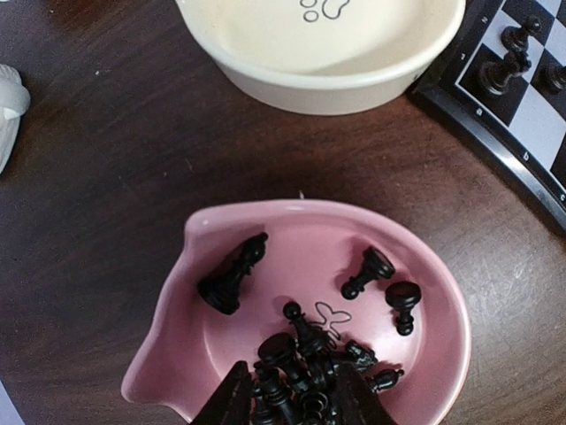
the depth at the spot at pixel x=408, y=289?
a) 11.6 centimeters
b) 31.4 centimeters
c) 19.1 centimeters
a
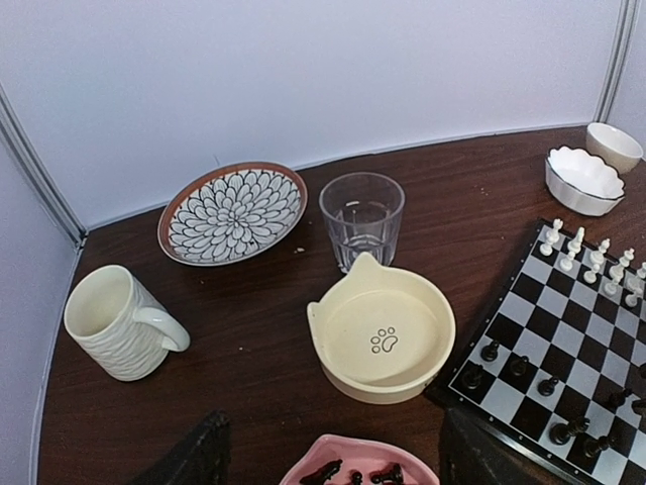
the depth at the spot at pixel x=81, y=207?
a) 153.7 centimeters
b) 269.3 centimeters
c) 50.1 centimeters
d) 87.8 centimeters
c
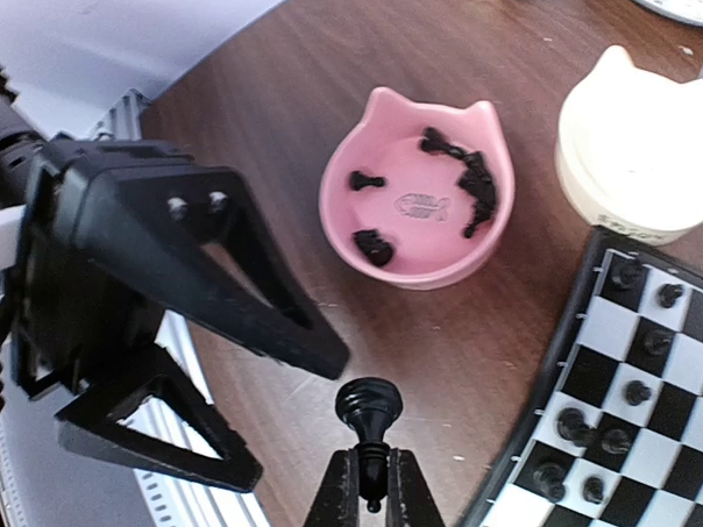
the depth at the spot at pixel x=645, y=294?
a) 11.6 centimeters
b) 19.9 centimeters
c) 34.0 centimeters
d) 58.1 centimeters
b
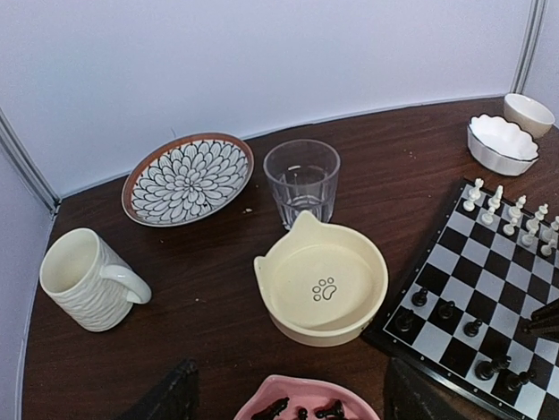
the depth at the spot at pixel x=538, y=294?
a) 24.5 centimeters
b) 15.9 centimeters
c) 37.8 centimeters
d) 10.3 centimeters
a
